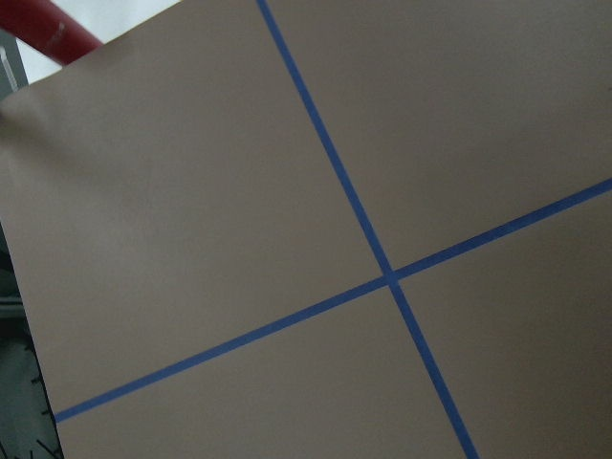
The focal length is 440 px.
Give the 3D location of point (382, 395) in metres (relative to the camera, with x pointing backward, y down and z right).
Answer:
(-0.419, 0.154, 0.071)

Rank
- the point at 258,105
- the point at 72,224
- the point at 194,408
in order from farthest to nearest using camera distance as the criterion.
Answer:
the point at 72,224 > the point at 258,105 > the point at 194,408

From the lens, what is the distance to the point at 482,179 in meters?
0.425

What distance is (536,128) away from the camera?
42.0cm

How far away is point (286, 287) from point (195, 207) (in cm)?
13.6

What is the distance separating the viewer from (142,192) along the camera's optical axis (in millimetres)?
506

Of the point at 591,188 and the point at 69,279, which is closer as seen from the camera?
the point at 591,188

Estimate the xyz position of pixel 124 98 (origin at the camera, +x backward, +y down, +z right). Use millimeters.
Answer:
(-530, -160, -217)

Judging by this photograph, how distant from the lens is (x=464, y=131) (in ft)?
1.428

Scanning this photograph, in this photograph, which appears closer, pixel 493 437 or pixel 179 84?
pixel 493 437

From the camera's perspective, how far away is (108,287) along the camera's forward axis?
0.499 metres

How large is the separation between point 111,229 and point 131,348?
0.137 m

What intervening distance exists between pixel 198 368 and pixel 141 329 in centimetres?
7.9

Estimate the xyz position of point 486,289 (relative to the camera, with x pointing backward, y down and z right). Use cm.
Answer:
(-41.1, 5.3, 16.6)

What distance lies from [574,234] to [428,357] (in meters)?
0.172

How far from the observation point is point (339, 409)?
0.425 metres

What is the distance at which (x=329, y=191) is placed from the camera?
457mm

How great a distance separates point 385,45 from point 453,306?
0.276 meters

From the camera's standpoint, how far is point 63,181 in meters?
0.533

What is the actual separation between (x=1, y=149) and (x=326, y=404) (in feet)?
1.658

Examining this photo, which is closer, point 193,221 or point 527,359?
point 527,359

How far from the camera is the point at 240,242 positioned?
471mm

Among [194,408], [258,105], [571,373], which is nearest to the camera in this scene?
[571,373]
